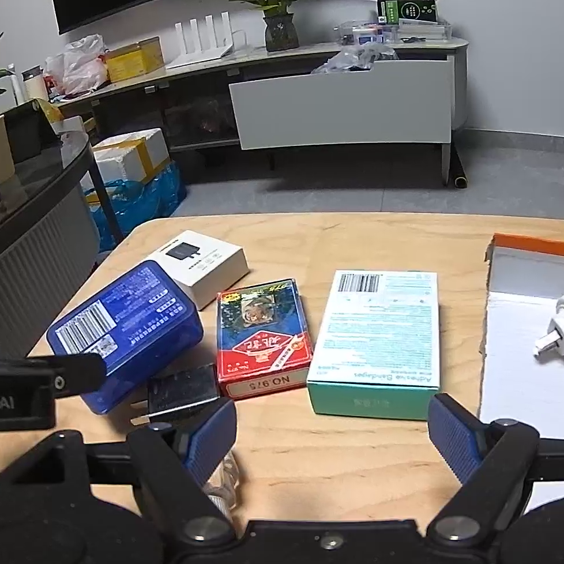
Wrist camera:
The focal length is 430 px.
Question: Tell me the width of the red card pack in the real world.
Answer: about 5.7 centimetres

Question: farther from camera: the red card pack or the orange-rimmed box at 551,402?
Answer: the red card pack

